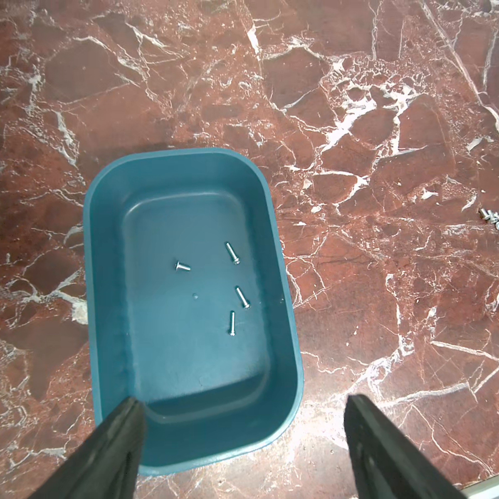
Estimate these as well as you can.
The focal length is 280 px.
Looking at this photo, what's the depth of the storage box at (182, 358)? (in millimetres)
281 mm.
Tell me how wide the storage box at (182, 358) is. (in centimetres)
16.6 cm.
